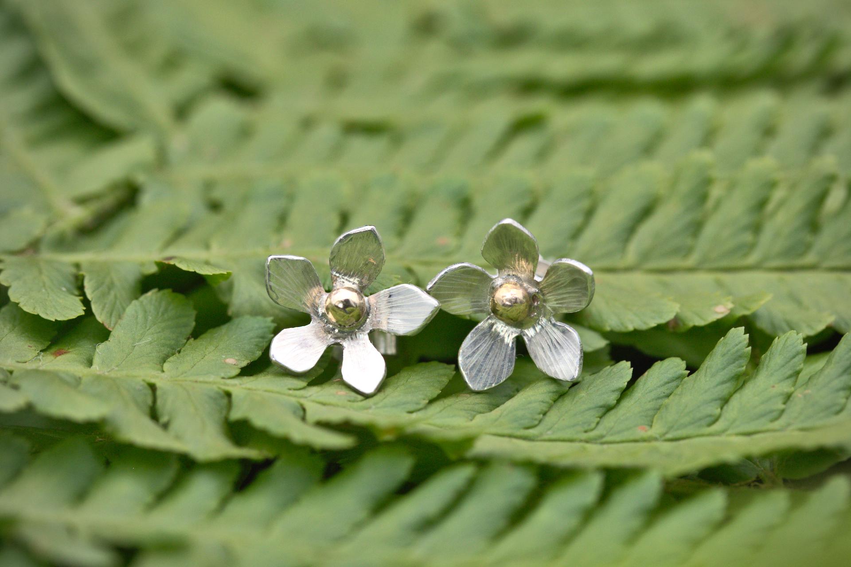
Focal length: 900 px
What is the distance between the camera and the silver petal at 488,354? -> approximately 2.8 in
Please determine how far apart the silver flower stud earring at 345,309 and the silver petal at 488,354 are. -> approximately 0.5 in
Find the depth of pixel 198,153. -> approximately 3.9 in
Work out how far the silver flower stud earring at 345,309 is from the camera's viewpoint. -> approximately 2.9 in
